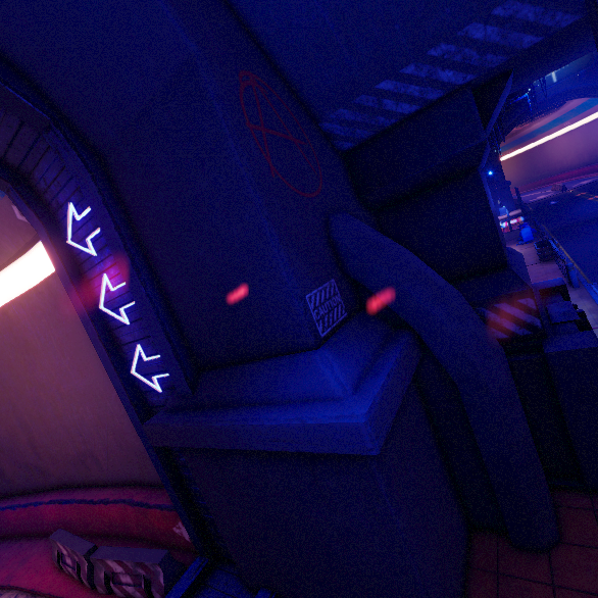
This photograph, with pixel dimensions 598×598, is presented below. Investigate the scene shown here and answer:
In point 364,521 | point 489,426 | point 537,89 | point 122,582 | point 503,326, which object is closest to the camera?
point 364,521

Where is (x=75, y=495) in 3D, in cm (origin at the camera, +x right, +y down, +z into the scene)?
(-721, 631, 1055)

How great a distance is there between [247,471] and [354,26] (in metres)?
6.80

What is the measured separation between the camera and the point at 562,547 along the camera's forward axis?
509cm

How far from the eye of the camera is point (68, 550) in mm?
8726

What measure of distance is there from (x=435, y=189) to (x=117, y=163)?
556 centimetres

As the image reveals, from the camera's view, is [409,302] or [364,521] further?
[409,302]

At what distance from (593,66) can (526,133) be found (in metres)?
25.4

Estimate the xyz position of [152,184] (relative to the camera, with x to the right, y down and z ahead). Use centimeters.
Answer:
(-216, -169, 480)

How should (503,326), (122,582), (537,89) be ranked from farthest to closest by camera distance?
1. (537,89)
2. (122,582)
3. (503,326)

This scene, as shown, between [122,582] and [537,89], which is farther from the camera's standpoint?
[537,89]

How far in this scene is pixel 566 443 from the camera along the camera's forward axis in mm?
5818

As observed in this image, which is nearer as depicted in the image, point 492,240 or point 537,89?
point 492,240

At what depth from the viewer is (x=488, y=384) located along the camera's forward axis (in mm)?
4735

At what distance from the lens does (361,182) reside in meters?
6.51

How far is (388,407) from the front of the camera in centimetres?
380

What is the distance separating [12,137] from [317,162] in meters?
5.09

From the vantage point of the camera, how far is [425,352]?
209 inches

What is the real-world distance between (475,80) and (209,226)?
15.6ft

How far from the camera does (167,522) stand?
816 cm

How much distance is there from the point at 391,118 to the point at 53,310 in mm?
9392

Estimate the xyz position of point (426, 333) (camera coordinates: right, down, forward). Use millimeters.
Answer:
(1918, 513, 4933)

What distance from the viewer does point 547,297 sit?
25.5 feet
